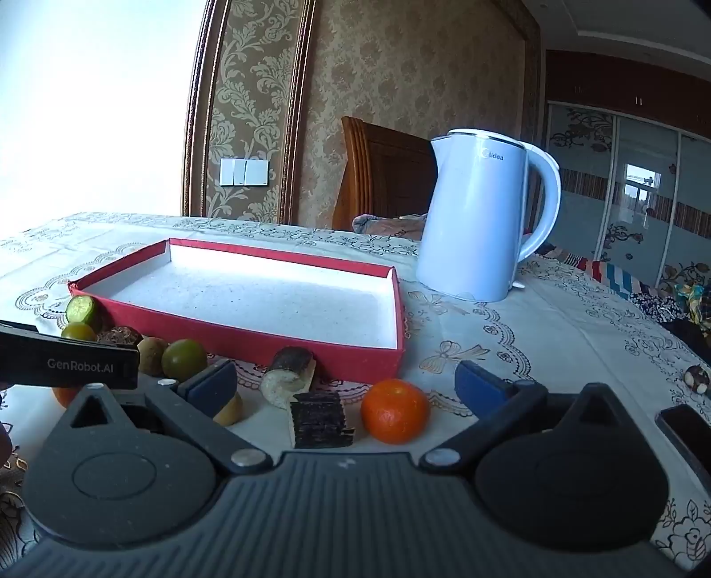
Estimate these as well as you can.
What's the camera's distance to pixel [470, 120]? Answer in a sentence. Pixel [470, 120] is at a depth of 1.86 meters.
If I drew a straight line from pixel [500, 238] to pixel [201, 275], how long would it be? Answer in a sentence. The direct distance between pixel [500, 238] and pixel [201, 275] works out to 0.40 meters.
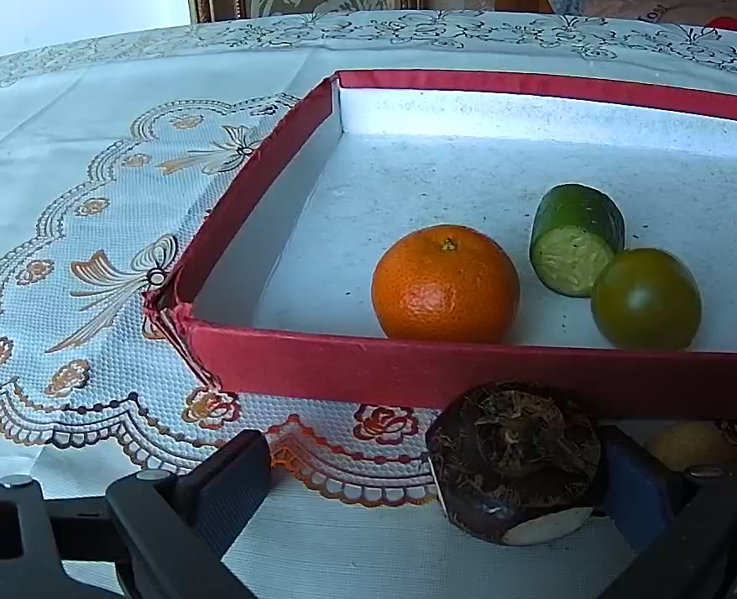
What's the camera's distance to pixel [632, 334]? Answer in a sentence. Pixel [632, 334] is at a depth of 0.17 meters.
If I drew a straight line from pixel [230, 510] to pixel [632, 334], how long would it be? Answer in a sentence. The direct distance between pixel [230, 510] and pixel [632, 334] works out to 0.12 meters.
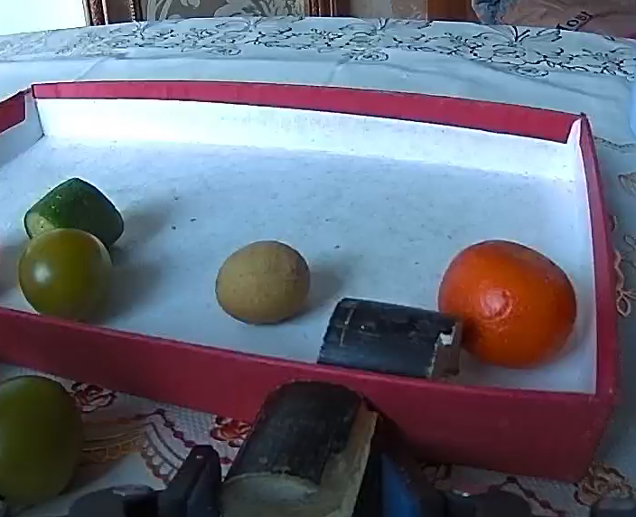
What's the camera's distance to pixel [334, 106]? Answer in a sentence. Pixel [334, 106] is at a depth of 0.33 meters.
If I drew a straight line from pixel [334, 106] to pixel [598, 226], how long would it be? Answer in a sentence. The direct distance between pixel [334, 106] and pixel [598, 226] works out to 0.16 meters.
